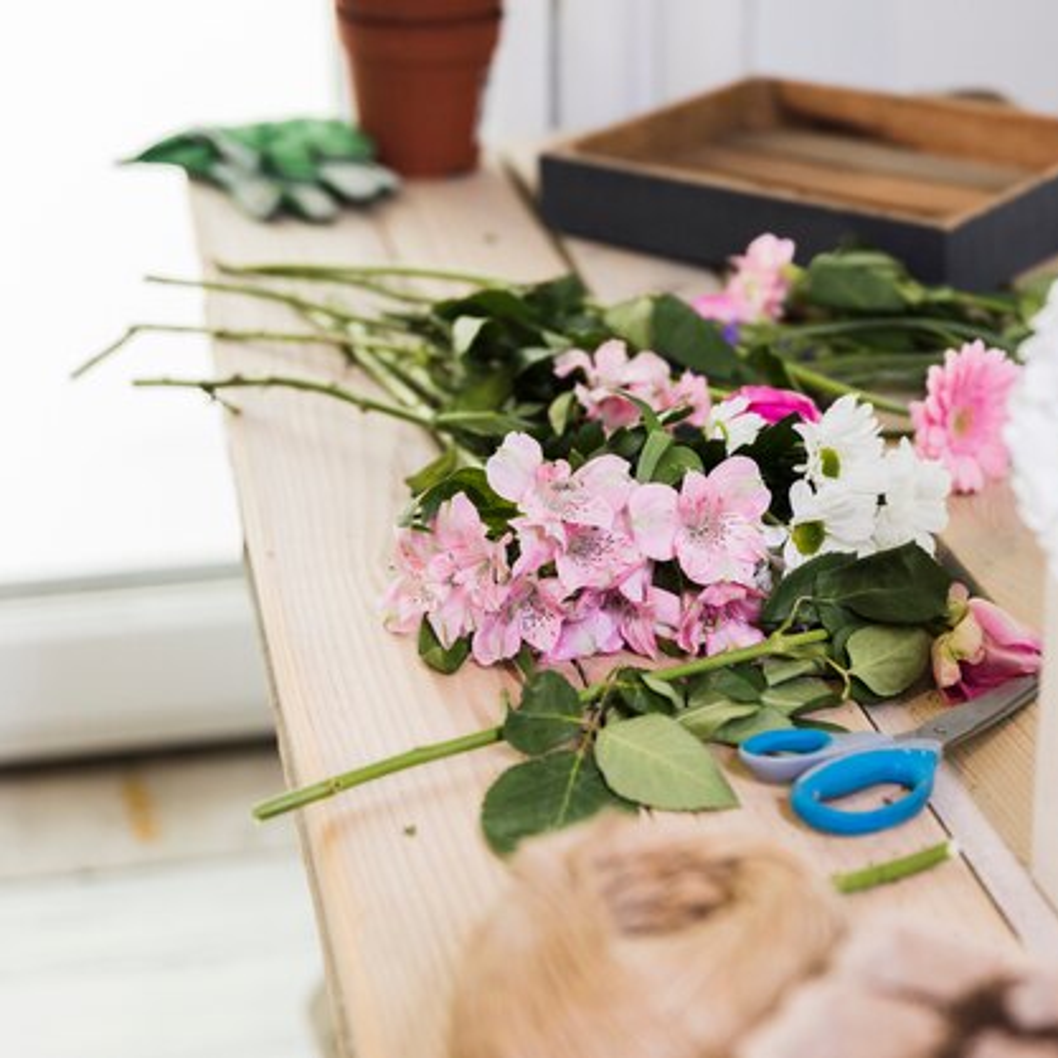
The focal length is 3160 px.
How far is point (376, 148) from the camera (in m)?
2.350
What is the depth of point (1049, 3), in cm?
293.4
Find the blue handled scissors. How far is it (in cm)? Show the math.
Pixel: (871, 762)
Endpoints: (757, 777), (1036, 693)
Size in the image = √((1036 - 757)² + (777 - 693)²) = 291 px
True size ≈ 13.1 cm
Depth = focal length · true size / size in the image = 3160 · 13.1 / 291 = 142.3 cm
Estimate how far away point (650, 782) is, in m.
1.404
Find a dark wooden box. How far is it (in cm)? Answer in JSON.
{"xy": [851, 181], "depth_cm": 215.2}
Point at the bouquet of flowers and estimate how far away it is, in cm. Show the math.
Pixel: (671, 511)
Endpoints: (107, 351), (1005, 465)
Size in the image = √((1005 - 107)² + (465 - 351)²) = 905 px
True size ≈ 43.8 cm
Depth = focal length · true size / size in the image = 3160 · 43.8 / 905 = 152.9 cm
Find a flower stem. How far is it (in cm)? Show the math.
Pixel: (493, 737)
Endpoints: (254, 813), (823, 630)
Size in the image = √((823 - 254)² + (813 - 630)²) = 598 px
True size ≈ 27.4 cm
Depth = focal length · true size / size in the image = 3160 · 27.4 / 598 = 144.8 cm
